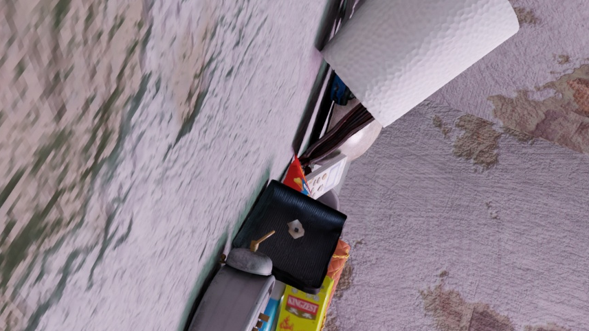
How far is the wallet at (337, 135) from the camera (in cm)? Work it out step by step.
Edge pixels: (299, 161), (368, 110)
Physical size across the view ~ 10.3 cm
Apparent size = sqrt((368 - 299)**2 + (161 - 110)**2) = 86 px
Focal length ~ 630 px
Depth = focal length * physical size / apparent size = 630 * 10.3 / 86 = 75.5 cm
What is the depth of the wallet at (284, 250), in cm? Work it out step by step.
Edge pixels: (246, 214), (331, 257)
Physical size across the view ~ 9.0 cm
Apparent size = sqrt((331 - 246)**2 + (257 - 214)**2) = 95 px
Depth = focal length * physical size / apparent size = 630 * 9.0 / 95 = 59.7 cm
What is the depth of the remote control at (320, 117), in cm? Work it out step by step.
Edge pixels: (336, 74), (303, 168)
Physical size across the view ~ 14.0 cm
Apparent size = sqrt((336 - 303)**2 + (168 - 74)**2) = 100 px
Depth = focal length * physical size / apparent size = 630 * 14.0 / 100 = 88.2 cm
